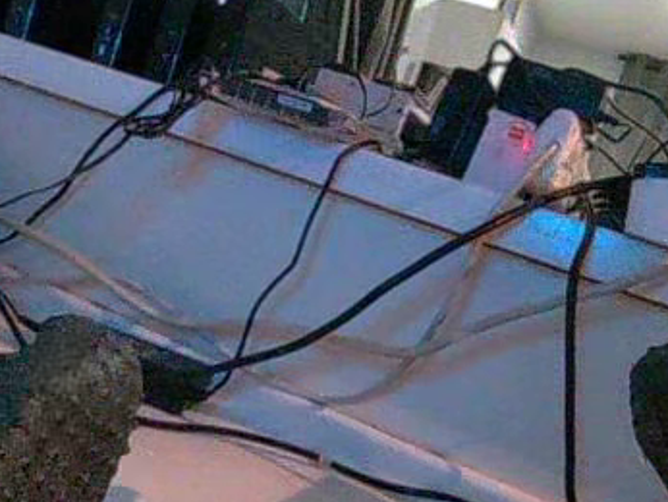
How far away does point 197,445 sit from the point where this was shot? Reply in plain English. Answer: The camera sees point 197,445 at a depth of 54.5 centimeters.
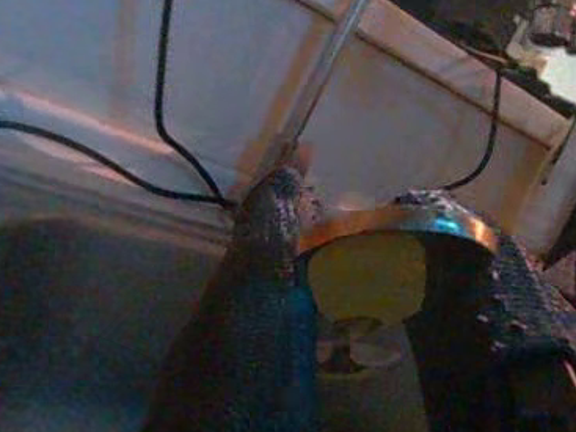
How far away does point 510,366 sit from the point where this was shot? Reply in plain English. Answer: The camera sees point 510,366 at a depth of 6.5 centimeters.
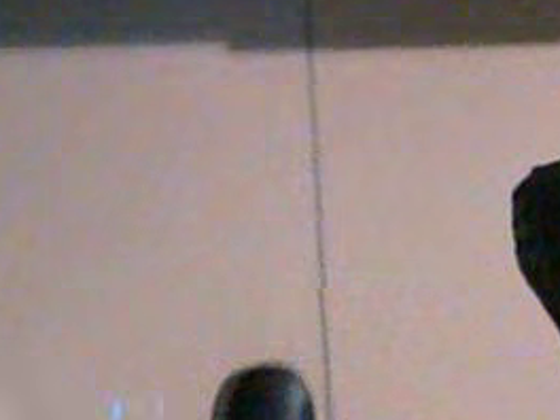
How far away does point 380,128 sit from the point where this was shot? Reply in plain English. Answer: The camera sees point 380,128 at a depth of 69.1 centimeters.
